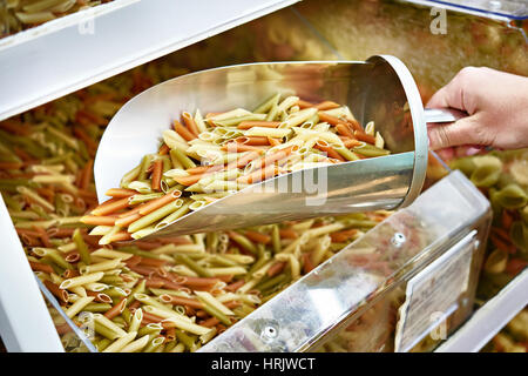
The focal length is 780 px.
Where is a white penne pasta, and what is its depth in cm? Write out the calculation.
Position in the image: (177, 320)
Edges: (144, 306), (207, 333)
Span in the image = √((207 - 144)² + (333 - 306)²) = 69 px
True span ≈ 5.8 cm
Depth = focal length · true span / span in the image = 780 · 5.8 / 69 = 65.6 cm
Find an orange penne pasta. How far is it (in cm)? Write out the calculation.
Position in the image: (243, 147)
Edges: (222, 146), (268, 148)
Span in the image = √((268 - 222)² + (148 - 146)²) = 46 px
True span ≈ 3.7 cm
Depth = focal length · true span / span in the image = 780 · 3.7 / 46 = 62.7 cm
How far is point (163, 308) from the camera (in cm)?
66.2
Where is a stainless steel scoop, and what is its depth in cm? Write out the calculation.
Position in the image: (291, 189)
Edges: (101, 143), (453, 119)
Span in the image = √((453 - 101)² + (143 - 119)²) = 353 px
True span ≈ 29.3 cm
Depth = focal length · true span / span in the image = 780 · 29.3 / 353 = 64.7 cm
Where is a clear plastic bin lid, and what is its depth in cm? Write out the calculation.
Position in the image: (358, 273)
Edges: (201, 350), (478, 190)
Span in the image = √((478 - 201)² + (350 - 190)²) = 320 px
True span ≈ 28.3 cm
Depth = focal length · true span / span in the image = 780 · 28.3 / 320 = 69.0 cm
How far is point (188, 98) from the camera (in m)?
0.661
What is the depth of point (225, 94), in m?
0.673
